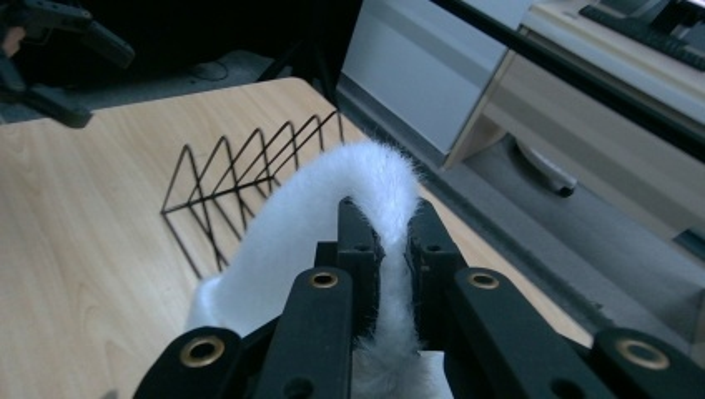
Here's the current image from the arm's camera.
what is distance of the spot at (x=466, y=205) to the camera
154 centimetres
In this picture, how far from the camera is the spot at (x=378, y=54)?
169 centimetres
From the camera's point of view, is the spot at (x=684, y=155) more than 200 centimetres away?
No
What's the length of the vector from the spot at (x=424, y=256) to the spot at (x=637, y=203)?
145 centimetres
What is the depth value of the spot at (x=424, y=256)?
8 centimetres
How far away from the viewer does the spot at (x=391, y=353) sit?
9 centimetres
